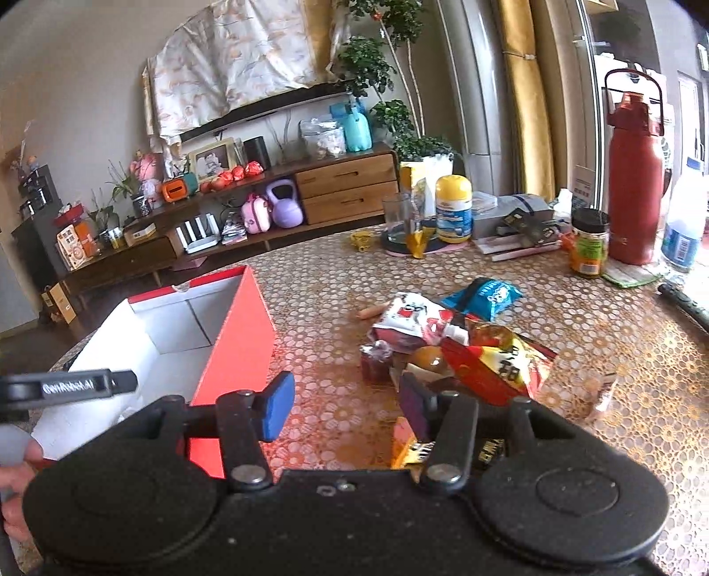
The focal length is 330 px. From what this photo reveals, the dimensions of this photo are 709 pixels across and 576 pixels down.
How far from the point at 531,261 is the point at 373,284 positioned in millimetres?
250

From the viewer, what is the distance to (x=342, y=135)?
1555 millimetres

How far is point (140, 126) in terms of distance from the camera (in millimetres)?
1586

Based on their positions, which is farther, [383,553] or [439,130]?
[439,130]

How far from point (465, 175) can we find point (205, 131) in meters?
1.528

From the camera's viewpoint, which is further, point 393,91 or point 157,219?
point 157,219

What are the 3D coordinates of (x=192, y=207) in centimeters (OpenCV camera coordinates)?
(-93.1, -56.4, 175.5)

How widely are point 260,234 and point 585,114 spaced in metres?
1.789

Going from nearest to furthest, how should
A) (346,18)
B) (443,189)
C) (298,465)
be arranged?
(298,465)
(443,189)
(346,18)

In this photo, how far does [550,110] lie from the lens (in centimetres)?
115.5

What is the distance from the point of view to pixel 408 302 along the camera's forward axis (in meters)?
0.379

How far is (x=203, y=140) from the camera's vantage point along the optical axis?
5.712 feet

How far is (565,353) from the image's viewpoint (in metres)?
0.295

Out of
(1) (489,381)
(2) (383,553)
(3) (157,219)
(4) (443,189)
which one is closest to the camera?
(2) (383,553)

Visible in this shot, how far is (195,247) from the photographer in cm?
183.4

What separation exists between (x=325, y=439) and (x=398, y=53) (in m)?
1.794

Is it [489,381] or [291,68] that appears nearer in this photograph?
[489,381]

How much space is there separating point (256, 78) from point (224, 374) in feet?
5.772

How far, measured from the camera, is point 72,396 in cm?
14.1

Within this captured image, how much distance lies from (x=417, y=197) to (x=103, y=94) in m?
2.348

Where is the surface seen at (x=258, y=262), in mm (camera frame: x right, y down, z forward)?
(-183, -80, 651)

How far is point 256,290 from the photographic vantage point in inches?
15.12

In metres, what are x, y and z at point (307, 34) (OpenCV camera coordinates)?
(-0.220, -1.429, 1.331)
